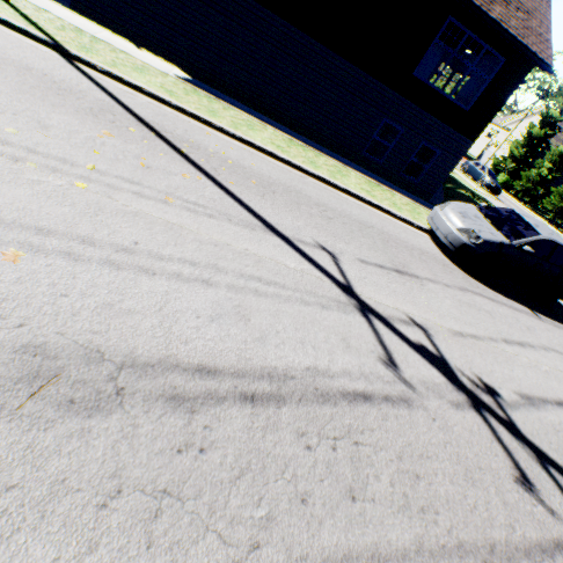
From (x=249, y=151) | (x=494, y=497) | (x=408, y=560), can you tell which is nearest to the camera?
(x=408, y=560)

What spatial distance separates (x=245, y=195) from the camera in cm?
595

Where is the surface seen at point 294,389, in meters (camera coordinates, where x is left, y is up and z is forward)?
(-0.12, -0.93, 3.26)

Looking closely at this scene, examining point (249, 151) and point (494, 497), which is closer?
point (494, 497)

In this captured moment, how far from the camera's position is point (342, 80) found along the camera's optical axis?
13300 mm

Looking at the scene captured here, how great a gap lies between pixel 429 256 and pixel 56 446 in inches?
312

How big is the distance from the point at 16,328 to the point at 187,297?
1322mm

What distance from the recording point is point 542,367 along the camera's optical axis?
652 cm

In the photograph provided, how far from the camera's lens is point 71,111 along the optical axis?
5.22m

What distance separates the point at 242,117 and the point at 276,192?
12.4 feet

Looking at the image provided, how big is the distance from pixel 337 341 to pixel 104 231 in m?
2.65

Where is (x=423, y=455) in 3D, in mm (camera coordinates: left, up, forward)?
(-1297, -1580, 3418)

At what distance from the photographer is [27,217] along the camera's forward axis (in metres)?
3.28

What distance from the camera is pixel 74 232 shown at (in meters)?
3.42

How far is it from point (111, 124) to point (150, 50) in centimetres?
889

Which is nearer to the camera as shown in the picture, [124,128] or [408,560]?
[408,560]

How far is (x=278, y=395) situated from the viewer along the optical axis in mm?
3122

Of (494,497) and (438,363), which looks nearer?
(494,497)

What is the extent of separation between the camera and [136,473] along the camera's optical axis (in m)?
2.19

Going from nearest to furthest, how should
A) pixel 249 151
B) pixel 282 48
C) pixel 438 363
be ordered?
pixel 438 363, pixel 249 151, pixel 282 48

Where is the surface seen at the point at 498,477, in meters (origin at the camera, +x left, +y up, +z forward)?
(-2.16, -1.94, 3.72)

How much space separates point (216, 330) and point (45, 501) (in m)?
1.67

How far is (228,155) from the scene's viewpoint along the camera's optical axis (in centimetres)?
702
